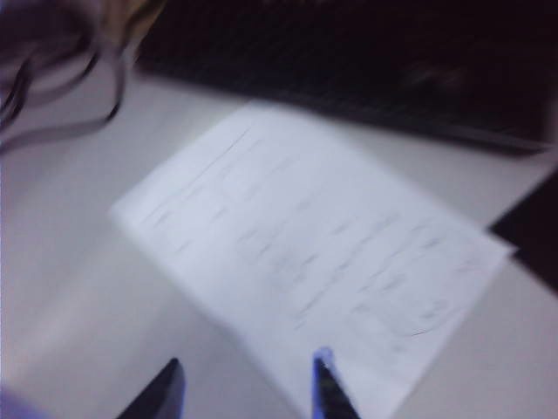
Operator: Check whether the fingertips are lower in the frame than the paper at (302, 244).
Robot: Yes.
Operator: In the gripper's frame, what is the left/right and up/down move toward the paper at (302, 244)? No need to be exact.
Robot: 2 cm to the right, 12 cm down.
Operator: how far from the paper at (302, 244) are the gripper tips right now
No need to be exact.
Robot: ~25 cm.
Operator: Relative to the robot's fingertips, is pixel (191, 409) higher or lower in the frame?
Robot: Lower.
